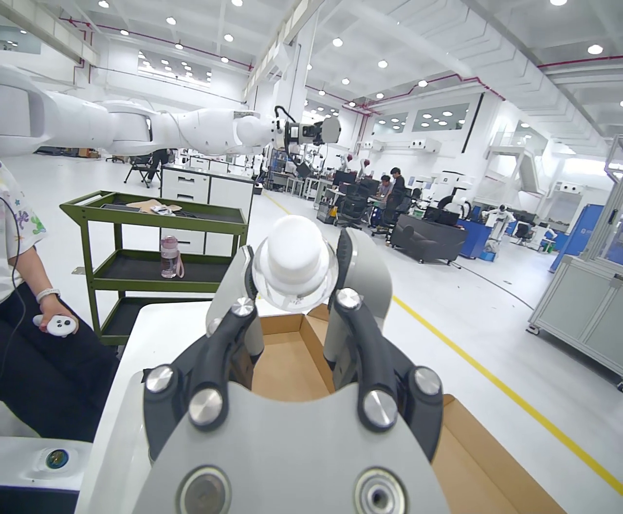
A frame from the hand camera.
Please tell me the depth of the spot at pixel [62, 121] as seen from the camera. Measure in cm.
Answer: 35.9 centimeters
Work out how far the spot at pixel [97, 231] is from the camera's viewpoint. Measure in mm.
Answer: 2359 millimeters
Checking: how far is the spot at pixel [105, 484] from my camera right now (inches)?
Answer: 10.1 inches
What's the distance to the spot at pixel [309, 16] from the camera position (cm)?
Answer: 351.6 centimeters
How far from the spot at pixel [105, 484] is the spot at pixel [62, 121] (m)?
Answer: 0.547 meters
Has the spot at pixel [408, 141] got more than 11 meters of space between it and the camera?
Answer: No
